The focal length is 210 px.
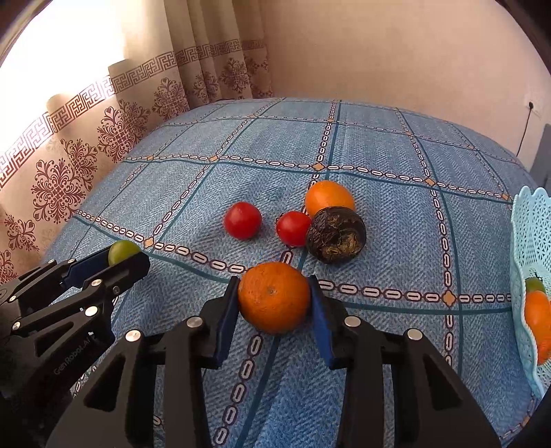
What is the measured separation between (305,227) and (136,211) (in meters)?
0.185

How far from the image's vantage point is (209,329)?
0.247 feet

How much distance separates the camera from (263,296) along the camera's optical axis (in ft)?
0.322

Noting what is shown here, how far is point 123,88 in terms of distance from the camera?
35.6 cm

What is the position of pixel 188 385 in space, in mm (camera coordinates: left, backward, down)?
(25, -45, 46)

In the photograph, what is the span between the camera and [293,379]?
9.8 centimetres

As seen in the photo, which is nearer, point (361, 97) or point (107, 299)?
point (107, 299)

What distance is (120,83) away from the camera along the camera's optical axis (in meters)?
0.341

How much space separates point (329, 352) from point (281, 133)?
0.269 meters

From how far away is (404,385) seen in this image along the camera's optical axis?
4.7 cm

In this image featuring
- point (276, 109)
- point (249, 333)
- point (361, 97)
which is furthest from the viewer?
point (361, 97)

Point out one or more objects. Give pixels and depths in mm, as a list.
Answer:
- blue checked bed cover (379, 155): 217 mm
- dark wrinkled fruit (336, 233): 123 mm

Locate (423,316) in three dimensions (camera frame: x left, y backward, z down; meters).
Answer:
(-0.099, -0.105, 0.058)

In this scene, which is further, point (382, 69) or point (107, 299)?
point (382, 69)

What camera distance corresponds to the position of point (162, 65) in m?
0.364

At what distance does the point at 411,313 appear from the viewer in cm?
10.9

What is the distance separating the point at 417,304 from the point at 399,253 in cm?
4.2

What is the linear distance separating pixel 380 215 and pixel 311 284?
0.324 ft
